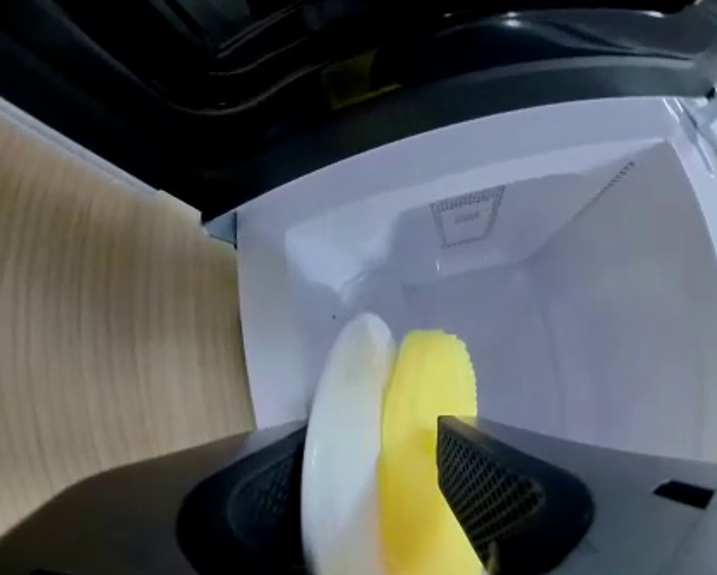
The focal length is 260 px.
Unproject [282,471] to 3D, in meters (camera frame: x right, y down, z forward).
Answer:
(-0.024, 0.056, 0.069)

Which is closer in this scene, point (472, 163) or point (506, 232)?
point (472, 163)

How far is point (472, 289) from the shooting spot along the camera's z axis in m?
0.300

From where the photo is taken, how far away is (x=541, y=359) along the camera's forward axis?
26.7cm

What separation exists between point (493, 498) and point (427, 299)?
10.44 inches

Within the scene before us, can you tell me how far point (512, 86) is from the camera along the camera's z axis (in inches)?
2.38

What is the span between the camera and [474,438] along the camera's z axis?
0.068m

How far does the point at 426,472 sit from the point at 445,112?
0.131m

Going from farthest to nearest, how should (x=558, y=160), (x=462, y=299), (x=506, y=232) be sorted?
(x=462, y=299) > (x=506, y=232) > (x=558, y=160)

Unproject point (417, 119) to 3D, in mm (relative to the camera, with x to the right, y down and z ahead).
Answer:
(19, -56, 75)

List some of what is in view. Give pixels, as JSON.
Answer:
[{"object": "white plate", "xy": [343, 472]}]

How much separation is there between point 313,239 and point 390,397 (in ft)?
0.262

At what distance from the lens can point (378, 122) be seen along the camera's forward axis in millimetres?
77

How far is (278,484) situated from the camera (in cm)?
6.7

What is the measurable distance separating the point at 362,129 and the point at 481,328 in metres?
0.280

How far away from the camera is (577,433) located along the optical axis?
0.699ft

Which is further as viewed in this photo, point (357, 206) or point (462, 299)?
point (462, 299)

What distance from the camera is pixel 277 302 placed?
111 mm
